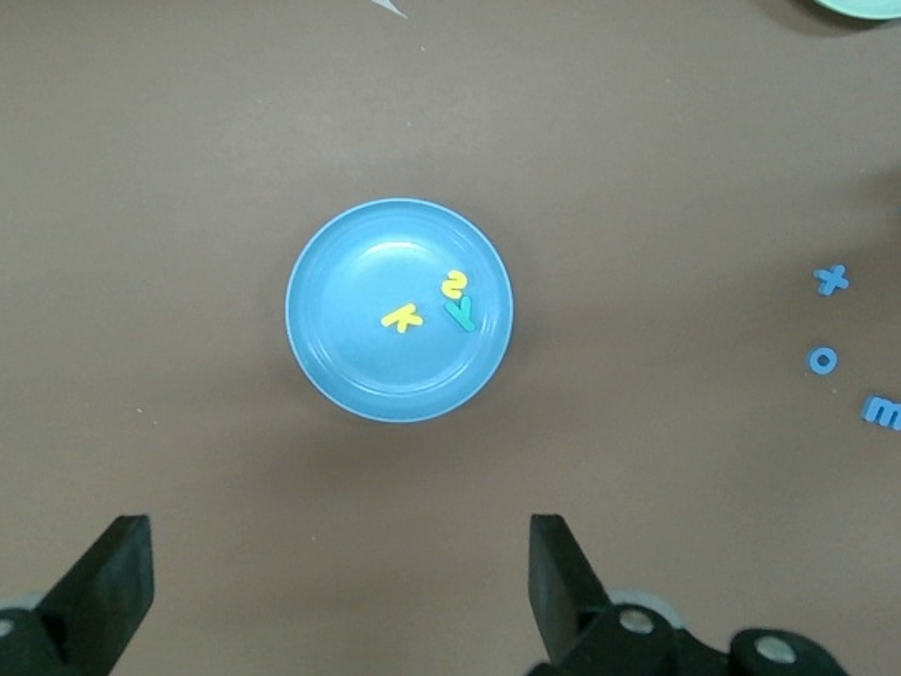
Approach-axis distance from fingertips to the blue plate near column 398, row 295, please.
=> Approx. 410 millimeters.
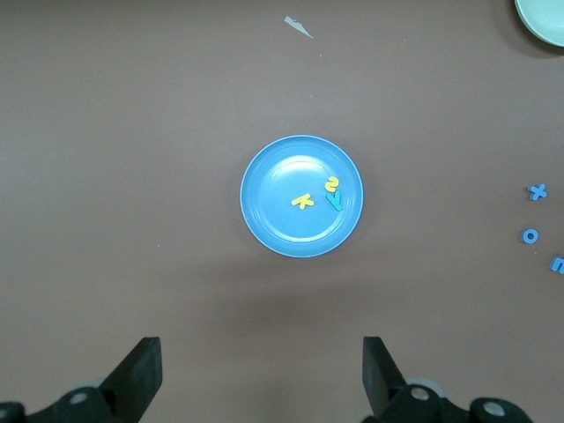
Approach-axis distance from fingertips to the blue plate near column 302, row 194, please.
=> Approx. 407 millimeters.
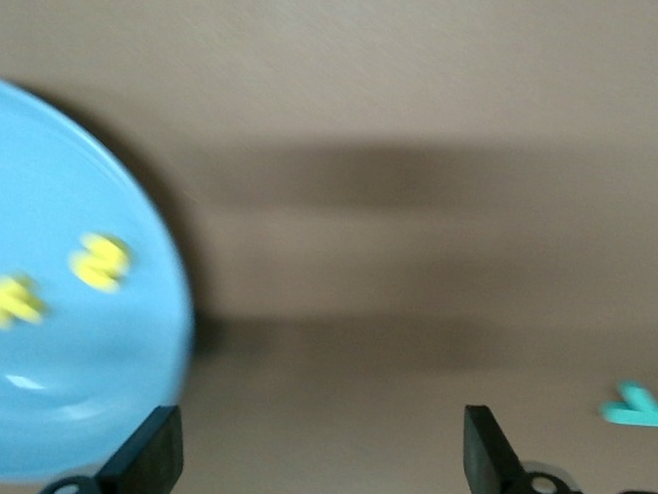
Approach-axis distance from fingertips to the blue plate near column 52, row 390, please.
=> Approx. 75 millimeters.
